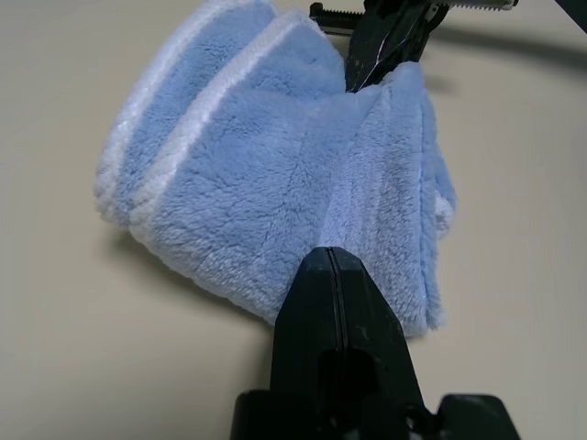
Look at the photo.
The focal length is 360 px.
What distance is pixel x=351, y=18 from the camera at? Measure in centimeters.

About 25.6 centimeters from the camera.

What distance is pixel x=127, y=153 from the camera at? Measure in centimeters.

About 9.6 centimeters from the camera.

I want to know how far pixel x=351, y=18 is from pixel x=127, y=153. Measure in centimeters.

They're about 22.1 centimeters apart.

